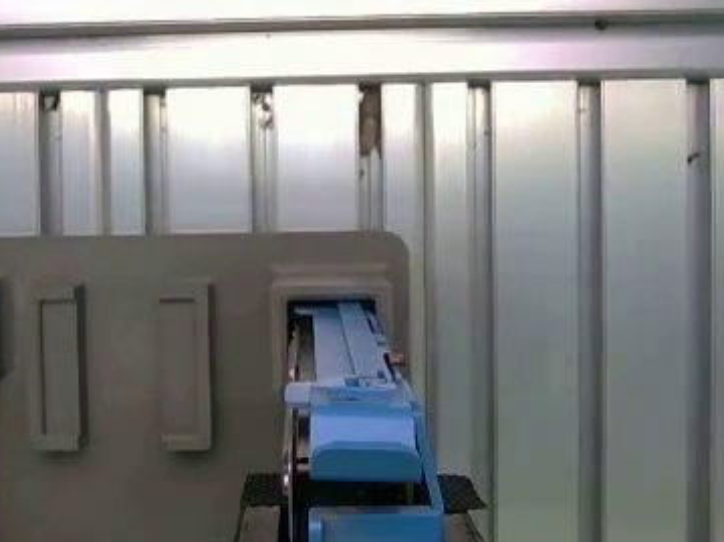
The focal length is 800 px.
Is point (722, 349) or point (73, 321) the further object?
point (722, 349)

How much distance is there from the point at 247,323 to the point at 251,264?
0.069ft

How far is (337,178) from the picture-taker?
0.296 metres

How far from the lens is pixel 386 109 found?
0.294 m

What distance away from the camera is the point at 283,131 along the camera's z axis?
29.3 cm

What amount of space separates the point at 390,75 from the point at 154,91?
88 millimetres

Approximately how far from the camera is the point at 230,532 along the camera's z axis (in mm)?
296

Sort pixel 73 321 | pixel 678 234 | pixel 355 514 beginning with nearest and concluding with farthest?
1. pixel 355 514
2. pixel 73 321
3. pixel 678 234

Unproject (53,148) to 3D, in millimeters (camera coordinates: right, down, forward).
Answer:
(-117, -47, 292)

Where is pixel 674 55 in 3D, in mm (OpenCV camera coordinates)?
(114, -79, 295)

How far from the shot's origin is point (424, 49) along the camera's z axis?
292 millimetres

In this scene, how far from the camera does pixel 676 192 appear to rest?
11.90 inches

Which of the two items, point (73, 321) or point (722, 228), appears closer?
point (73, 321)

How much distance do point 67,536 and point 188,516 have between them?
0.046m

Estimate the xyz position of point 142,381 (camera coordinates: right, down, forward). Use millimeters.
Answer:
(-80, 40, 289)

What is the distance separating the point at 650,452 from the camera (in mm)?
311

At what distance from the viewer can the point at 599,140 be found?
30.1cm

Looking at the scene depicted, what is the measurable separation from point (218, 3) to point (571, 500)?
0.744 ft

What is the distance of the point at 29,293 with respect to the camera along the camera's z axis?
0.279 meters

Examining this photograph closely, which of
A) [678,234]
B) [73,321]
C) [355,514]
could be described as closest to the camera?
[355,514]

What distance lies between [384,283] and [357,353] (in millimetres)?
89

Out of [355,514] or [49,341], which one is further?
[49,341]

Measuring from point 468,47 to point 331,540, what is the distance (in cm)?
21.1
